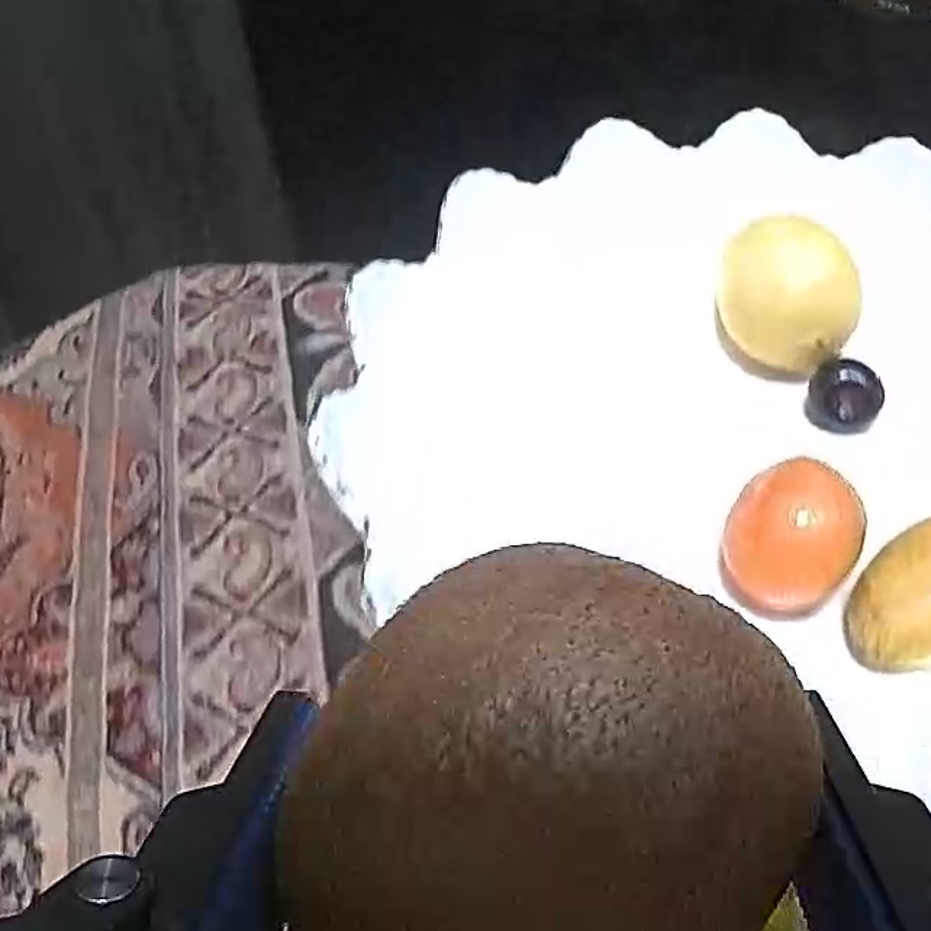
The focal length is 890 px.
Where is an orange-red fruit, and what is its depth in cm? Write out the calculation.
Pixel: (791, 532)
Endpoints: (730, 509), (851, 570)
Span in pixels = √((851 − 730)² + (570 − 509)²) = 136 px
Real span ≈ 4.1 cm
Distance = focal length × real span ÷ span in pixels = 890 × 4.1 ÷ 136 = 26.8 cm
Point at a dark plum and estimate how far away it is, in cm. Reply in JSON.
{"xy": [846, 395], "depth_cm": 30.0}
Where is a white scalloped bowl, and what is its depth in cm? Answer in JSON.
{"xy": [541, 308], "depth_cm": 32.3}
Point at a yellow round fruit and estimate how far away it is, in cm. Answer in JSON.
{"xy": [788, 293], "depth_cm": 29.9}
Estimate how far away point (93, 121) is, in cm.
47.3
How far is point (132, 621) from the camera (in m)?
0.282
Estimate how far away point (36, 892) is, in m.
0.220
